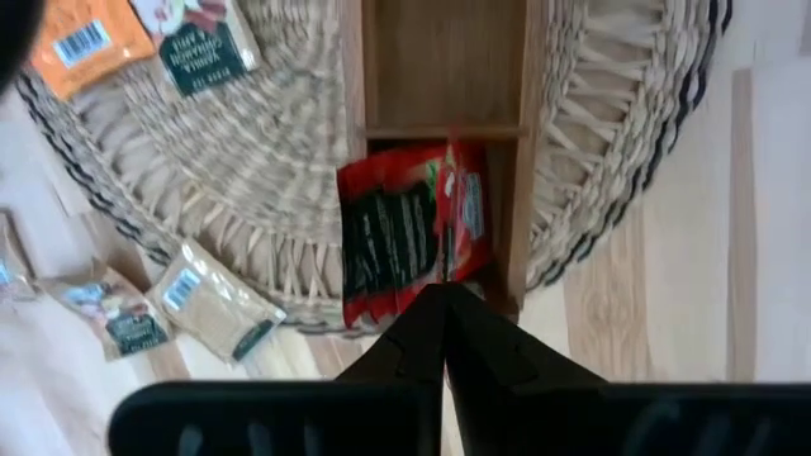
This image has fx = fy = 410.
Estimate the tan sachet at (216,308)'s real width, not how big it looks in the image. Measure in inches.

I'd say 2.9 in.

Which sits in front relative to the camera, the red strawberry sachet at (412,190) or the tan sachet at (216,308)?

The closer one is the red strawberry sachet.

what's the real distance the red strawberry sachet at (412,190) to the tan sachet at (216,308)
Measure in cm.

Estimated: 17.1 cm.

